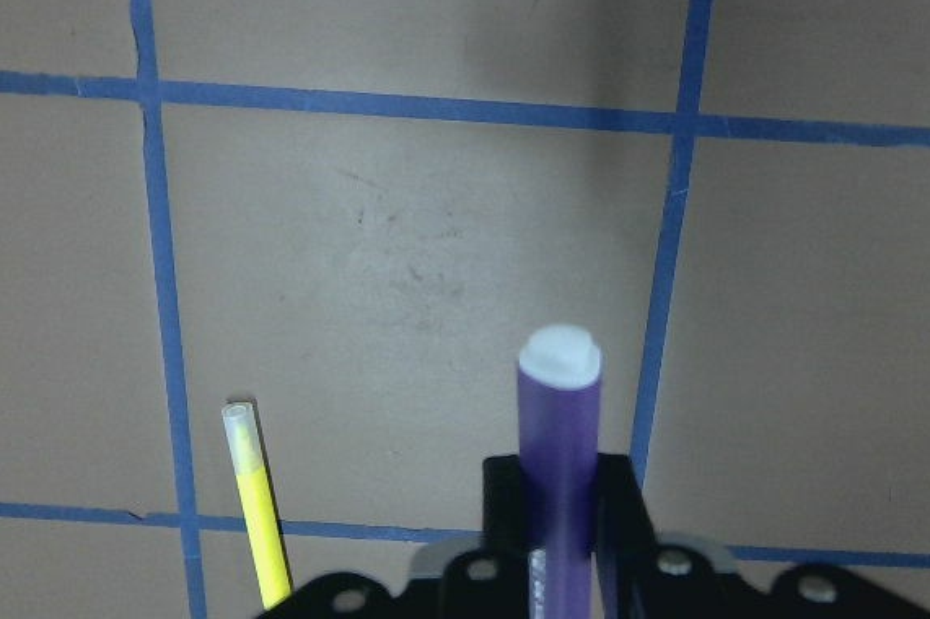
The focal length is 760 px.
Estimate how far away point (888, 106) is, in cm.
34.1
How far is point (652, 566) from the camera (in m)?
0.113
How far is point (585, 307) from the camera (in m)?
0.381
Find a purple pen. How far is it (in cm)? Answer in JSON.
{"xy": [561, 359], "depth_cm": 14.1}
